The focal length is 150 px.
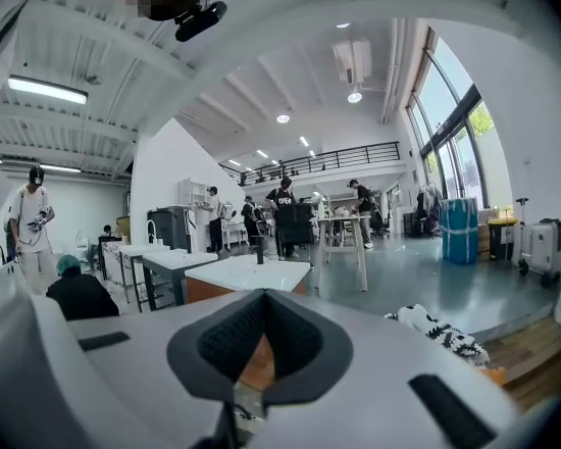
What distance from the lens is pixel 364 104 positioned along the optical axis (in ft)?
16.286

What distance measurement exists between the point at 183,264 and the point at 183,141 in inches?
156.43

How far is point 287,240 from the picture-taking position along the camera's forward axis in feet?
7.605

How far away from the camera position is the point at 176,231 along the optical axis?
2.134 metres

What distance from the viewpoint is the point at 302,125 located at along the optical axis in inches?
234.53

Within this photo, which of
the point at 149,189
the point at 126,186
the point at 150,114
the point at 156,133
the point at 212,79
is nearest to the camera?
the point at 212,79

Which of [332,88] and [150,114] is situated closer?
[150,114]

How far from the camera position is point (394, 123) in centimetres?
497.3

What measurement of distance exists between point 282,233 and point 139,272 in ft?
7.857

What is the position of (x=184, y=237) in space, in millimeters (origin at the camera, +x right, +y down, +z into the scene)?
(-1581, 229, 2258)

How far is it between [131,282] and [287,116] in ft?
23.318

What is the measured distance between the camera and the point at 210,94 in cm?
449.2

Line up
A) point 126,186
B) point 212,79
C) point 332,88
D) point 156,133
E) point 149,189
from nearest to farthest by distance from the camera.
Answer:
point 212,79 < point 156,133 < point 149,189 < point 126,186 < point 332,88

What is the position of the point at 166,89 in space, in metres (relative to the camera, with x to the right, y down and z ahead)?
(-1.508, -1.830, 1.310)

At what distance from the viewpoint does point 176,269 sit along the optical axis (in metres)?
0.876

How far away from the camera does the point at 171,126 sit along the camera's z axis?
112.45 inches

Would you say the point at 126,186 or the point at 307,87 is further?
the point at 307,87

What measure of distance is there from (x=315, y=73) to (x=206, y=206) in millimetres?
5526

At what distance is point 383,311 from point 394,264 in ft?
4.685

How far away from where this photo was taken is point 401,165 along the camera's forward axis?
17.128 ft

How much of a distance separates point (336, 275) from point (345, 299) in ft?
2.245

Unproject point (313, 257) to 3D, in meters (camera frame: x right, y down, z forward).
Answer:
(0.640, 0.638, 2.937)

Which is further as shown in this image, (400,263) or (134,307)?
(400,263)
